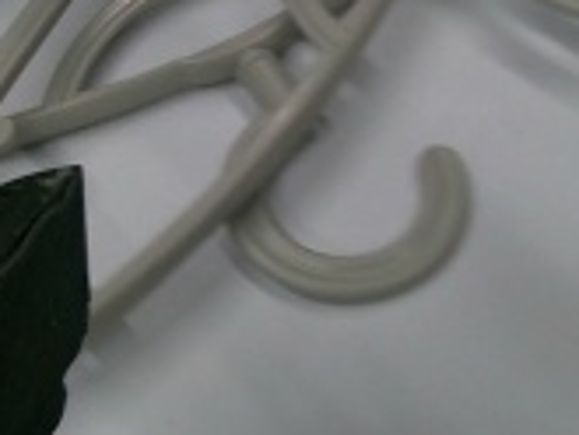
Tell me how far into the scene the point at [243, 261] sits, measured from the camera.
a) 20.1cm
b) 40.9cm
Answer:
a) 20.1cm
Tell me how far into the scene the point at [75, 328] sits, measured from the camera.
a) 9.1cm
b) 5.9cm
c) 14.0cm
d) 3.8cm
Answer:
a) 9.1cm
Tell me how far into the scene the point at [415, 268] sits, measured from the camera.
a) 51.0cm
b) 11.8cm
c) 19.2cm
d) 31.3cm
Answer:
c) 19.2cm
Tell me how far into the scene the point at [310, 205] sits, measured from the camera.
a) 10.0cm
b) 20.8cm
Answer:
b) 20.8cm
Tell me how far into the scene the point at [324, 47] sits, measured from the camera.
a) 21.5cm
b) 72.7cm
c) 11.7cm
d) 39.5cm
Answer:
a) 21.5cm
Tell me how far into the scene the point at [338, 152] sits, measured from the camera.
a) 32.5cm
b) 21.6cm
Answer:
b) 21.6cm
